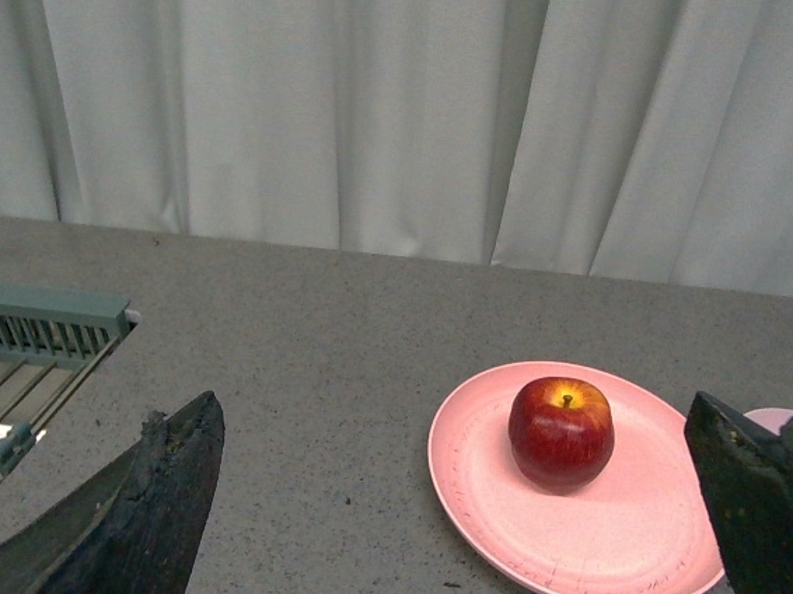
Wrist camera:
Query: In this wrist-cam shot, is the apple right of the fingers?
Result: yes
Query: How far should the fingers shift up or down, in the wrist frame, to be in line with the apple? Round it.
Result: 20 centimeters down in the tool frame.
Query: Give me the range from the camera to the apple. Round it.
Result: It's about 39 centimeters away.
